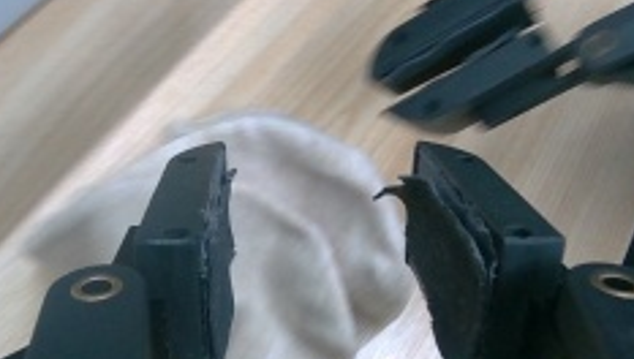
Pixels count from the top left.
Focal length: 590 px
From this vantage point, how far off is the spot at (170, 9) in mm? 205
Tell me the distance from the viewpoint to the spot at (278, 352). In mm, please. 177
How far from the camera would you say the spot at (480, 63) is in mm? 137
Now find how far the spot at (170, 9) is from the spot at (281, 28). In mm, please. 41
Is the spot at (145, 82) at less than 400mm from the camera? yes
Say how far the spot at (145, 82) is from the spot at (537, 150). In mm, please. 153
